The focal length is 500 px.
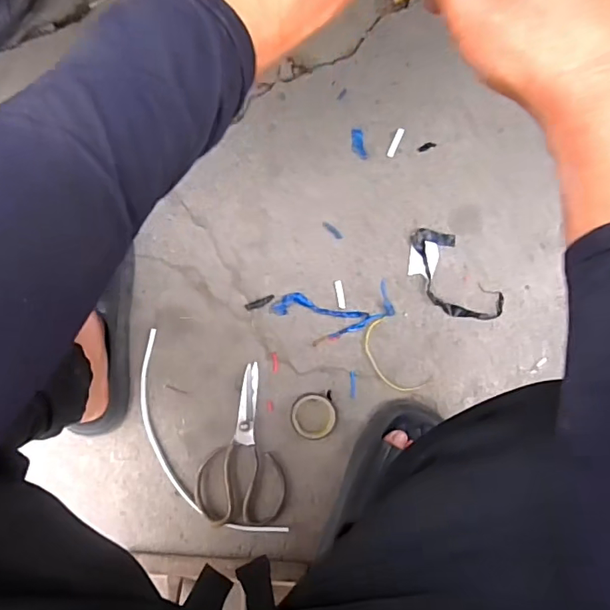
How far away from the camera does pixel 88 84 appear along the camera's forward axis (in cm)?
17.7

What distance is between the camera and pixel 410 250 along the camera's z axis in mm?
664

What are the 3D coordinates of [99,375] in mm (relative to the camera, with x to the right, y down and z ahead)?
(-247, 85, 584)

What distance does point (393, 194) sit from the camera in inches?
26.30

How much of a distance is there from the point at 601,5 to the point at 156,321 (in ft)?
1.795

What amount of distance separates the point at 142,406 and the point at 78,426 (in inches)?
3.16

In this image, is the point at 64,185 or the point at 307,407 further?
the point at 307,407

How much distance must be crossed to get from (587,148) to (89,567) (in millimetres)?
393

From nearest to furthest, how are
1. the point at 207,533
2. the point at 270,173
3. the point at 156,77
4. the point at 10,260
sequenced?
the point at 10,260
the point at 156,77
the point at 207,533
the point at 270,173

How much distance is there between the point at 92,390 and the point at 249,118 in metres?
0.402

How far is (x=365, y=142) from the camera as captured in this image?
67.4 centimetres

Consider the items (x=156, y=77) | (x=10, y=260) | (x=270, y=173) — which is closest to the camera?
(x=10, y=260)

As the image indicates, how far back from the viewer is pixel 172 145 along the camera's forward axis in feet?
0.642

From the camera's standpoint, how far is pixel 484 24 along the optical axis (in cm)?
23.1

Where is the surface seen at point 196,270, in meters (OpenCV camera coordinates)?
(-0.142, -0.044, 0.650)

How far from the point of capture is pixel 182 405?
63.6cm

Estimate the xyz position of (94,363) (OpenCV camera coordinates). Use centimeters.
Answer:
(-24.7, 6.9, 57.1)

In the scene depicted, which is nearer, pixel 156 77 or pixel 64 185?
pixel 64 185

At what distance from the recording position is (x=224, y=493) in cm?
62.1

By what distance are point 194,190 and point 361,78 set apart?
0.258m

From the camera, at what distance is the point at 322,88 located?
68.1 centimetres

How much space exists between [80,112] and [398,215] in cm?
53.3

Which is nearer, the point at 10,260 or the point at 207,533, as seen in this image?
the point at 10,260
